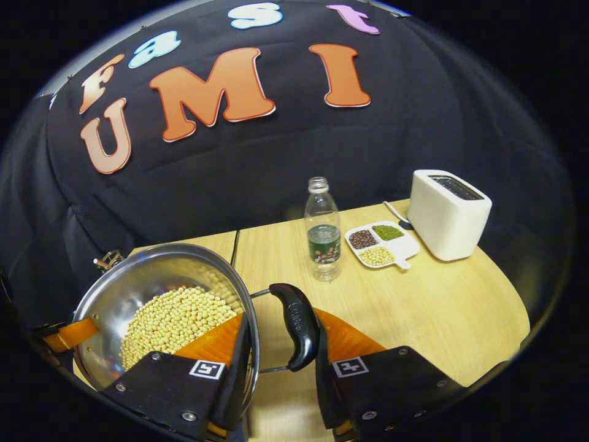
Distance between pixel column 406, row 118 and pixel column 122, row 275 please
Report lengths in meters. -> 0.873
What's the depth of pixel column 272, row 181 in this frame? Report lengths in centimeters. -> 60.6
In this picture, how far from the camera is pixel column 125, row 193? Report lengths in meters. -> 0.498
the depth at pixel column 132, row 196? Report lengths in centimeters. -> 51.2
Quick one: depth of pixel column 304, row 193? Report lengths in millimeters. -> 643
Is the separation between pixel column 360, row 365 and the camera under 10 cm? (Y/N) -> Y.
